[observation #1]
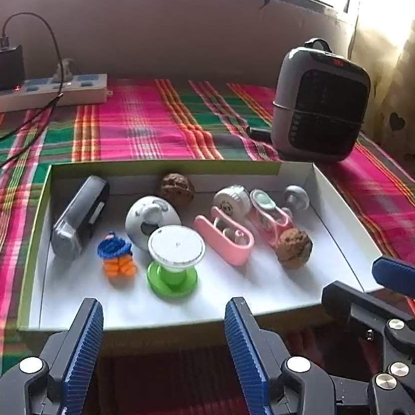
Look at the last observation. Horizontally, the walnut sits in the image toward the right.
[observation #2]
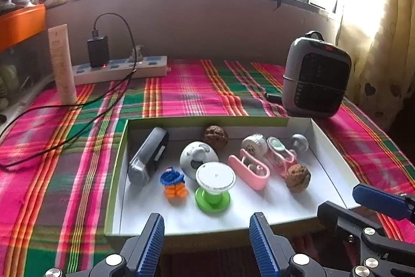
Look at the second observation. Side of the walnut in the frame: right.
